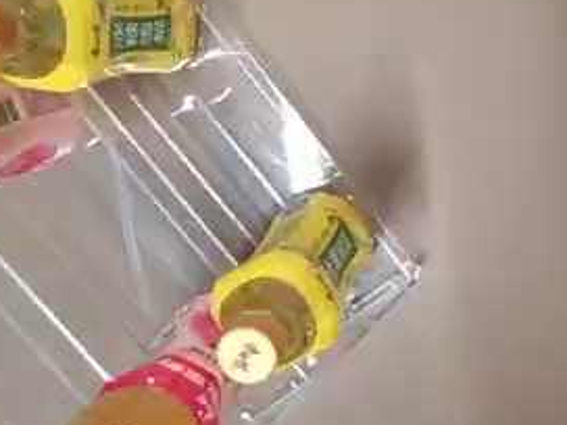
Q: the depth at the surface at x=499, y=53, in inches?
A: 20.9 in.
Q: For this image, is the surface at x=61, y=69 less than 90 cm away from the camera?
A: Yes.
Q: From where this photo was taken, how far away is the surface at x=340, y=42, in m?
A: 0.555 m.
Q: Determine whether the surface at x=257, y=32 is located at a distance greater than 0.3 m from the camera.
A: Yes.
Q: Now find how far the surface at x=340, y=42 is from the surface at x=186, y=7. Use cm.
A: 10.2 cm.
